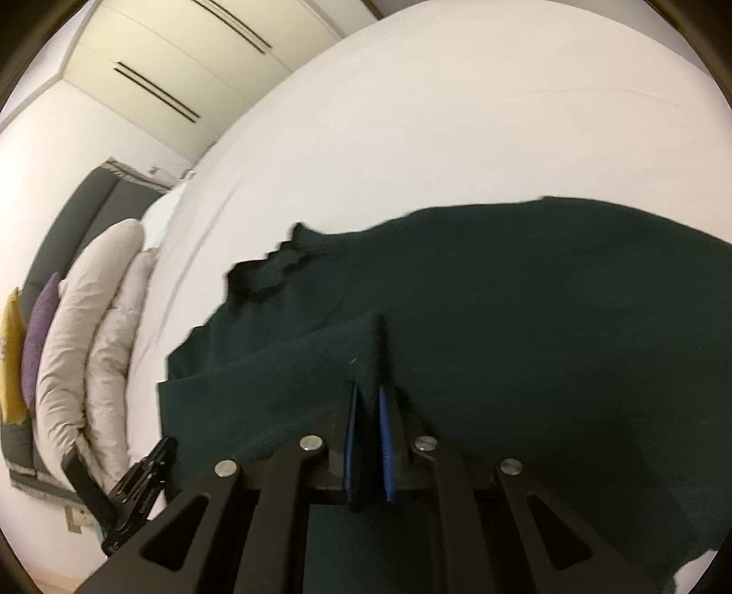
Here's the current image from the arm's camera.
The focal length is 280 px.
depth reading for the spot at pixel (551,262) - 10.8 centimetres
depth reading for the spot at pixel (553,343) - 9.8 centimetres
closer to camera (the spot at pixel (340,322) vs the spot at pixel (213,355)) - the spot at pixel (340,322)
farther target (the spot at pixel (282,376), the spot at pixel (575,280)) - the spot at pixel (282,376)
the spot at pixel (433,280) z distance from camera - 14.0 centimetres
